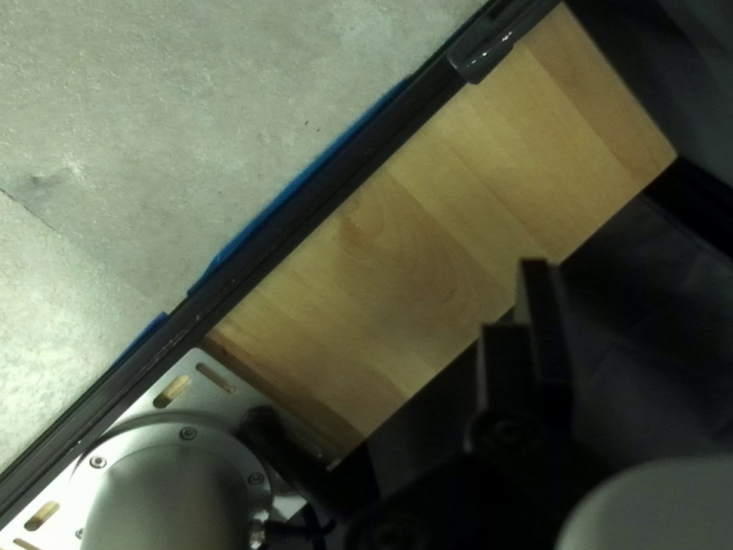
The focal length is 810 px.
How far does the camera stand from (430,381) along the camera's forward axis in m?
0.541

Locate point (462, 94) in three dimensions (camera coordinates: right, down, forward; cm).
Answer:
(5.5, -10.4, 46.0)

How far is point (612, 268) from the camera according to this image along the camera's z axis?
789mm

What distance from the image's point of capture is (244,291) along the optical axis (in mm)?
475

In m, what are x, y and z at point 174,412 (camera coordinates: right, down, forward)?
(-0.119, 0.086, 0.516)

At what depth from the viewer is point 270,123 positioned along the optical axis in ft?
1.475

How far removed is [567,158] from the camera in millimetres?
486

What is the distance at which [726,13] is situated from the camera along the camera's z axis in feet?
1.585

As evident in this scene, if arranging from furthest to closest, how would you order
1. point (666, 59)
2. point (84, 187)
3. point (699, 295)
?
1. point (699, 295)
2. point (666, 59)
3. point (84, 187)

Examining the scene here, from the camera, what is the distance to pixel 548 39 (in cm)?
45.4

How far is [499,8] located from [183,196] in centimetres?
20.2

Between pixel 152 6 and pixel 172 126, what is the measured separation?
62 millimetres

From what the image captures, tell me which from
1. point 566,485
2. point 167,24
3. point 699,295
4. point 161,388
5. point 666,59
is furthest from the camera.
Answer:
point 699,295

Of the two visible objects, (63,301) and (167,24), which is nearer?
(167,24)

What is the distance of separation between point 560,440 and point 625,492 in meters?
0.027

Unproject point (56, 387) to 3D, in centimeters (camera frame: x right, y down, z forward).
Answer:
(-18.3, 6.7, 49.8)

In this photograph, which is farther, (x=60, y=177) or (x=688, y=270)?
(x=688, y=270)

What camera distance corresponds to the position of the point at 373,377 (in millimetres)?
531

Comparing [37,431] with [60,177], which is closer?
[60,177]

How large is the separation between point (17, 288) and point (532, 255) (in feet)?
0.996

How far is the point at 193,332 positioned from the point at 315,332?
7.5 cm

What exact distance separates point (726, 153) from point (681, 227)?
100 mm

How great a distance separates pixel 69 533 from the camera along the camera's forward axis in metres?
0.538
